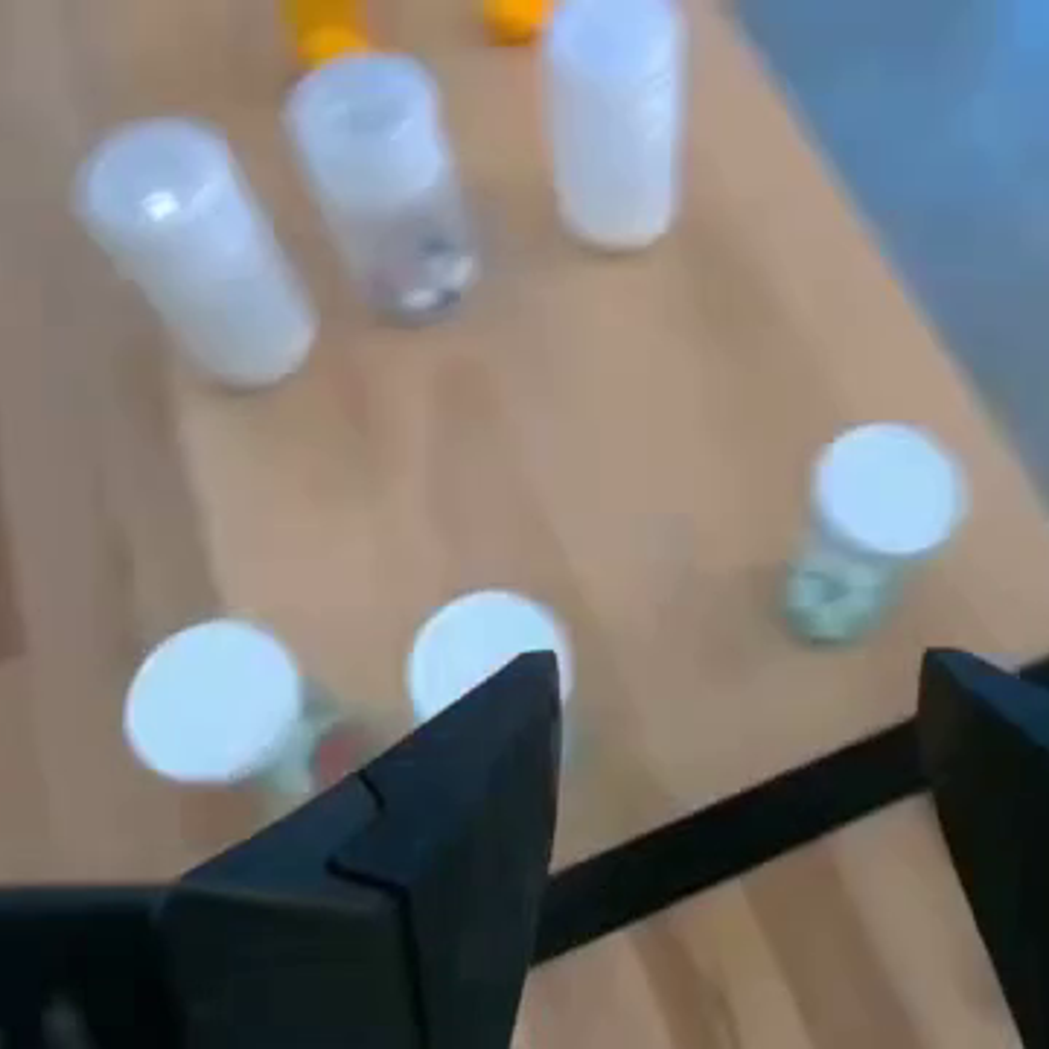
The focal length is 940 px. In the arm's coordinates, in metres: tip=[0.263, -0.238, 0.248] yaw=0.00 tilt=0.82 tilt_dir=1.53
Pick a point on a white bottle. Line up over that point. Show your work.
White bottle: pixel (625, 144)
Going straight down, the gripper lands at: (707, 802)
Gap right in the picture ~ -0.018 m
Gap up in the picture ~ 0.151 m
Picture right, in the arm's axes = (cos(yaw), sin(yaw)) = (cos(0.00), sin(0.00)) = (1.000, 0.000)
Picture up, in the arm's axes = (-sin(yaw), cos(yaw)) = (0.000, 1.000)
Move = gap right * picture right + gap up * picture up = -0.018 * (1.000, 0.000) + 0.151 * (0.000, 1.000) = (-0.018, 0.151) m
Target = tip + move = (0.263, -0.238) + (-0.018, 0.151) = (0.245, -0.087) m
Distance to move = sqrt((-0.018)**2 + 0.151**2) = 0.152 m
Lined up before moving (within 0.02 m)? 0.152 >= 0.02, so no
